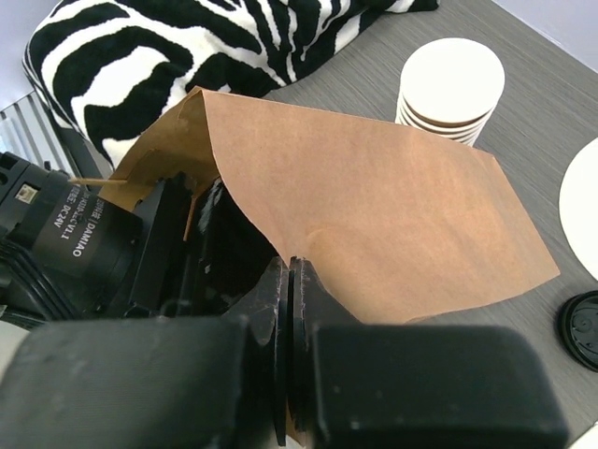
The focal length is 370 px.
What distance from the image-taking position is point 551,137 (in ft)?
1.670

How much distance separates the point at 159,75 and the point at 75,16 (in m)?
0.164

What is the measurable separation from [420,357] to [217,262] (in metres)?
0.148

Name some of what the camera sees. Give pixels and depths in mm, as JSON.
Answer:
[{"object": "round black lid", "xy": [581, 327], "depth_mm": 410}]

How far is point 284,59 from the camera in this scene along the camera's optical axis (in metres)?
0.588

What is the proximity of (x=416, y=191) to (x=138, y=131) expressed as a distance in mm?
407

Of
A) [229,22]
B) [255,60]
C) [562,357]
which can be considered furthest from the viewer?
[255,60]

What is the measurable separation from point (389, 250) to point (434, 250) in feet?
0.119

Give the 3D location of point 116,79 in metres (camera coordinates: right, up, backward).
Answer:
(-0.247, 0.193, -0.487)

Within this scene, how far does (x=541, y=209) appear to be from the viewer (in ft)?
1.574

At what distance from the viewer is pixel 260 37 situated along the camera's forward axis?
0.519 meters

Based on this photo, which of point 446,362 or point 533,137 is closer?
point 446,362

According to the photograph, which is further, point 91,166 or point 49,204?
point 91,166

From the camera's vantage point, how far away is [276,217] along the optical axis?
0.504ft

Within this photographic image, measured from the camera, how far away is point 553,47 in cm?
55.6

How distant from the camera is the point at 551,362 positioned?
1.380ft

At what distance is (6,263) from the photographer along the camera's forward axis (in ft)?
0.461

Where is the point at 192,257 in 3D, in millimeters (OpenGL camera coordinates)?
(-49, -15, -165)
